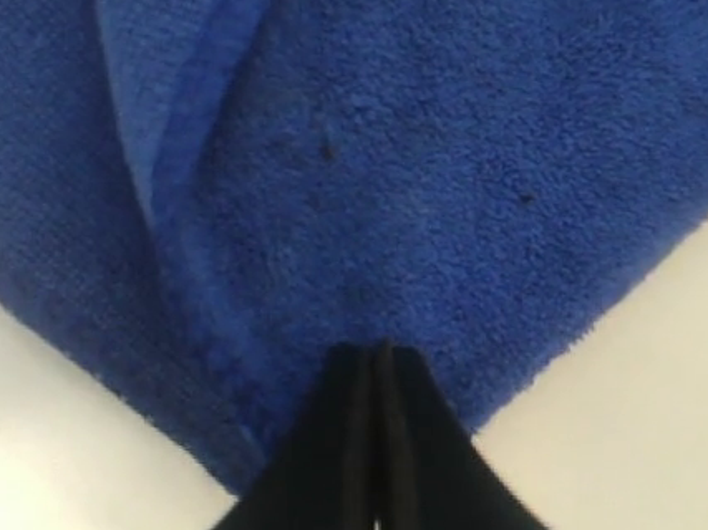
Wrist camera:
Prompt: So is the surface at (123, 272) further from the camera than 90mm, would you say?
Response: yes

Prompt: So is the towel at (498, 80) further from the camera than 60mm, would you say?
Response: yes

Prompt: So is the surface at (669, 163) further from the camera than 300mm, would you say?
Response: no

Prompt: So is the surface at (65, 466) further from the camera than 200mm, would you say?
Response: no

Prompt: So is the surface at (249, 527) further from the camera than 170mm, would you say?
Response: no

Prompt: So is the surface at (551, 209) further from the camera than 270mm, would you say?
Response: no

